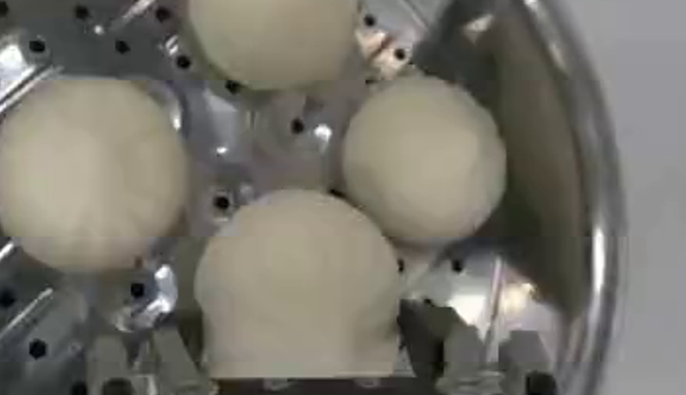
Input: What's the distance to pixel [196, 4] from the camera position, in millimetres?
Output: About 259 millimetres
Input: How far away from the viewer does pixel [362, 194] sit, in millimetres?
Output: About 286 millimetres
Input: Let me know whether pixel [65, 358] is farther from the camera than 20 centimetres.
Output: Yes
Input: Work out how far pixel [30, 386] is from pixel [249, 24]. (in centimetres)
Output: About 16.7 centimetres
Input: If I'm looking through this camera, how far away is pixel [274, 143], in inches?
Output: About 11.3 inches
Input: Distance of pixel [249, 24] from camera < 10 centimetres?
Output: No
